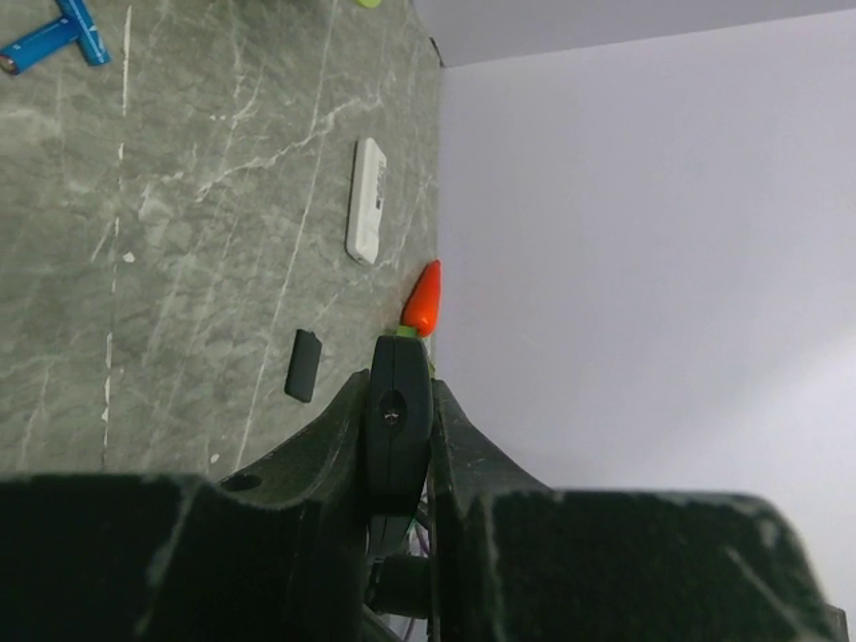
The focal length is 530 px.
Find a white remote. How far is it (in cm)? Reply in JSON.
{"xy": [369, 166], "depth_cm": 55.1}
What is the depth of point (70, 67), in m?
0.25
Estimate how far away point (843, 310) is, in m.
0.71
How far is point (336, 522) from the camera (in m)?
0.07
